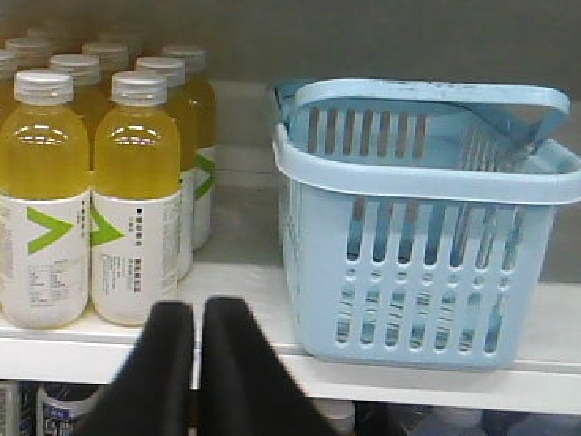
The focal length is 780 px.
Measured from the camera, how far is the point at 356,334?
21.56 inches

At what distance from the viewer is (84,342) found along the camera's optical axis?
562 millimetres

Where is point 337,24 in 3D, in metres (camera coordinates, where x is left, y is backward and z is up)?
(-0.050, -0.835, 0.207)

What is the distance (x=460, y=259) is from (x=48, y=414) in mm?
402

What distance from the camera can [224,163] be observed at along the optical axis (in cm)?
87.2

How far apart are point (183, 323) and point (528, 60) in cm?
82.2

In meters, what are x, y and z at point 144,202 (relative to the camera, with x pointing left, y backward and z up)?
(0.102, -0.539, 0.010)

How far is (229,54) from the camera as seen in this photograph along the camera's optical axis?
83.9 centimetres

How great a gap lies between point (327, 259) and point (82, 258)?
17.6 cm

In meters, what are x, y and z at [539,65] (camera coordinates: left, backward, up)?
(-0.264, -0.866, 0.164)

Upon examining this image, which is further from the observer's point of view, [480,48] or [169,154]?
[480,48]

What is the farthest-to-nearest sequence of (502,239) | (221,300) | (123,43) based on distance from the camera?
(123,43) → (502,239) → (221,300)

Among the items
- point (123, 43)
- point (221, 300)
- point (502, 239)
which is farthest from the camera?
point (123, 43)

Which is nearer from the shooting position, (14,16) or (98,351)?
(98,351)

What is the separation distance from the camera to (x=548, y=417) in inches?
28.15

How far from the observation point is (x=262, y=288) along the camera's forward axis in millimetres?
661

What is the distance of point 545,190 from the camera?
497 millimetres

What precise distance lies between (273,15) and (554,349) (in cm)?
43.1

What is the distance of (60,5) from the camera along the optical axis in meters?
0.806

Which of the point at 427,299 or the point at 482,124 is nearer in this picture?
the point at 427,299

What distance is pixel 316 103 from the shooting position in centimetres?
51.5

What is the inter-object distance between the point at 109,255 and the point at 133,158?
7.4cm
